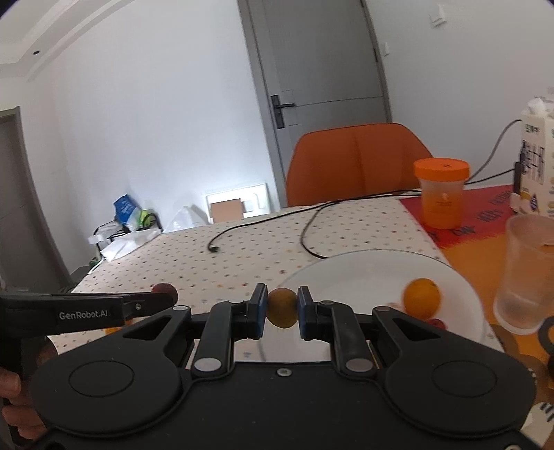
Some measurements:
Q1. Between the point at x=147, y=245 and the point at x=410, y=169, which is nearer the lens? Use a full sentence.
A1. Of the point at x=147, y=245 and the point at x=410, y=169, the one nearer the lens is the point at x=147, y=245.

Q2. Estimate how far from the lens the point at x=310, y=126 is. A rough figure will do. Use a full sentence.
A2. The point at x=310, y=126 is at a depth of 1.6 m.

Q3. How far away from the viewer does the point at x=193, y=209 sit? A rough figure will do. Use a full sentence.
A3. The camera's distance to the point at x=193, y=209 comes out to 1.9 m.

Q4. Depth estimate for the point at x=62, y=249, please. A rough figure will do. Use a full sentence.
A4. From the lens, the point at x=62, y=249 is about 2.1 m away.

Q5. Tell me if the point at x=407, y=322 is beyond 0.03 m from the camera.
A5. Yes.

